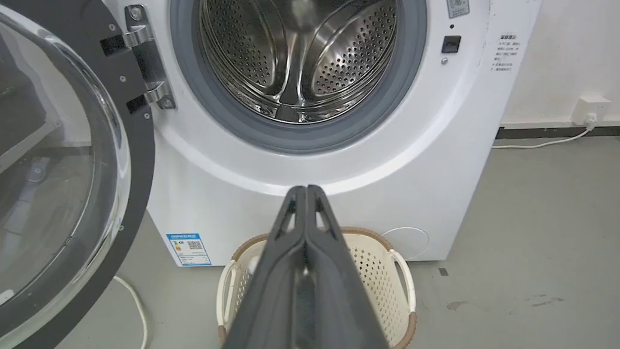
Query: the surface at [609, 59] vs the surface at [472, 25], which is further away
Result: the surface at [609, 59]
Query: Work out how far the surface at [472, 25] is from the surface at [402, 20]. Give it in inches. A rough figure will do.
Result: Close to 4 in.
Query: What distance is the surface at [95, 320] from the camera at? Give it in inches. A rough figure will do.
Result: That's 24 in.
Query: Depth-wise, the surface at [164, 143] or the surface at [503, 79]: which comes first?
Result: I'd say the surface at [503, 79].
Query: Which is the more distant of the surface at [402, 20] and the surface at [599, 177]?
Result: Probably the surface at [599, 177].
